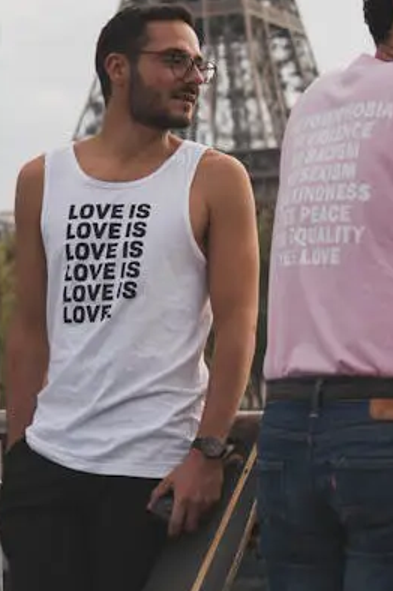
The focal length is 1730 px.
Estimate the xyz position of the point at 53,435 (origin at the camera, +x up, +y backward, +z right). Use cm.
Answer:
(-27, -339, -28)

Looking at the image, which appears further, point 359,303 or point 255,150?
point 255,150

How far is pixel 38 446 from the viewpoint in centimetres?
340

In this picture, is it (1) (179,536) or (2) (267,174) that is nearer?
(1) (179,536)

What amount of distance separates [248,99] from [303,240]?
57.0 metres

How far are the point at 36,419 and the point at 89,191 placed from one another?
1.52 feet

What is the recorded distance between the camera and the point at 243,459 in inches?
140

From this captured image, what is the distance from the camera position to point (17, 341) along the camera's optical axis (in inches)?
141

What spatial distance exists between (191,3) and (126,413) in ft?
191

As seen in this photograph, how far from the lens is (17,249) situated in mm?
3517

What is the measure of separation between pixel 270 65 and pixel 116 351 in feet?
186

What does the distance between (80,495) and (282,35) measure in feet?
191

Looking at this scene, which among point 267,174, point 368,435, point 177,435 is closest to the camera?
point 368,435

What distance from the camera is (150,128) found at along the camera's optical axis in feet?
11.4

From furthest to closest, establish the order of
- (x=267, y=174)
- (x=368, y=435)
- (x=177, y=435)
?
(x=267, y=174)
(x=177, y=435)
(x=368, y=435)

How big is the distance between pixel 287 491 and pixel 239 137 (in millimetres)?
57938

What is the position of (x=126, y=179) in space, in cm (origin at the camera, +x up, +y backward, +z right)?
(23, -345, -14)

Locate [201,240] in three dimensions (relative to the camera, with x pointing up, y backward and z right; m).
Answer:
(0.11, -3.40, 0.01)

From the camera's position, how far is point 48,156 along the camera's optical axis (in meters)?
3.56

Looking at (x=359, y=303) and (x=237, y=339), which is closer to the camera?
(x=359, y=303)

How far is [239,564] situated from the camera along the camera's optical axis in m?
3.52

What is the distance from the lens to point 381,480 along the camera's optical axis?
2804 millimetres

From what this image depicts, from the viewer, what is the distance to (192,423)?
340 cm
